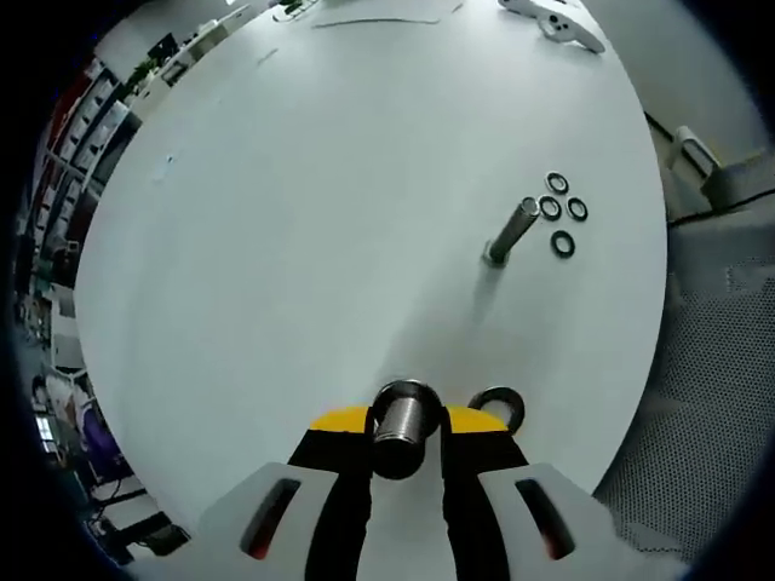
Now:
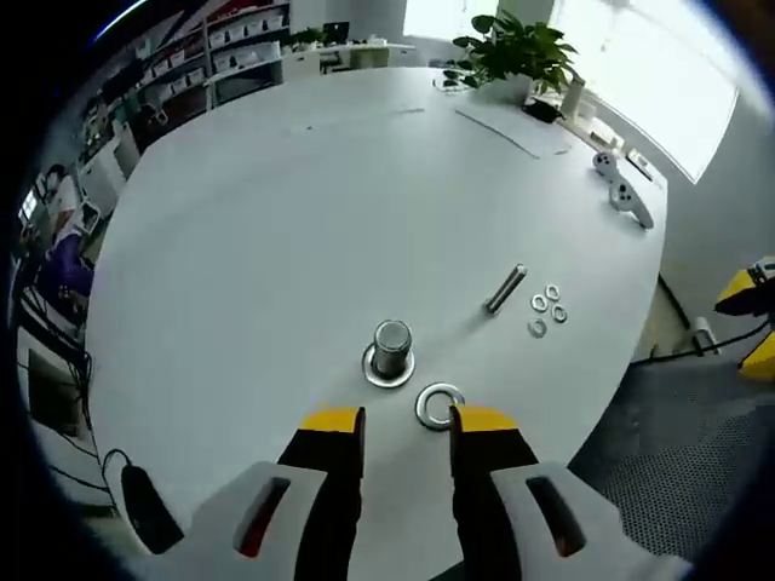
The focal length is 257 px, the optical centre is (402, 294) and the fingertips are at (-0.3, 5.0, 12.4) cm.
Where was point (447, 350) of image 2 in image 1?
[468, 339]
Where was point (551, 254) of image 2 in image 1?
[526, 129]
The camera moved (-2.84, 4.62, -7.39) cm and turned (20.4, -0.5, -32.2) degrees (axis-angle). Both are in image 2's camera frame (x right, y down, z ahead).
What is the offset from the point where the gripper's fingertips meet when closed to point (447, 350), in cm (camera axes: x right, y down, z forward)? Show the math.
Match in image 1: (468, 339)
Lens distortion: small
With the camera's turn undone = (468, 339) rotated by (-20.4, 0.5, 32.2) degrees = (413, 476)
Disparity in y = 476 − 350 = 126 px
Pixels from centre = 476 − 294 = 182 px
Depth = (focal length × move down − pixels from centre × move ahead) ÷ disparity = (257 × 4.62 − 182 × (-7.39)) ÷ 126 = (1187.34 − (-1344.98)) ÷ 126 = 2532.32 ÷ 126 = 20.1 cm
Right of the camera = (x − centre x) × depth ÷ focal length = (447 − 402) × 20.1 ÷ 257 = 3.5 cm
Down from the camera = (y − centre y) × depth ÷ focal length = (350 − 294) × 20.1 ÷ 257 = 4.4 cm
Offset = (right, down, depth) − fingertips = (3.5, 4.4, 20.1) − (-0.3, 5.0, 12.4) = (3.8, -0.6, 7.7) cm
Between the fingers? no
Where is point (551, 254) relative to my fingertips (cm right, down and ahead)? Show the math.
Match in image 1: (526, 129)
Lens distortion: too large to triangulate
Depth ≈ 26.1 cm
Right of the camera ≈ 17.5 cm
Down from the camera ≈ -4.7 cm
Offset = (right, down, depth) − fingertips = (17.5, -4.7, 26.1) − (-0.3, 5.0, 12.4) = (17.8, -9.7, 13.7) cm
Between the fingers? no
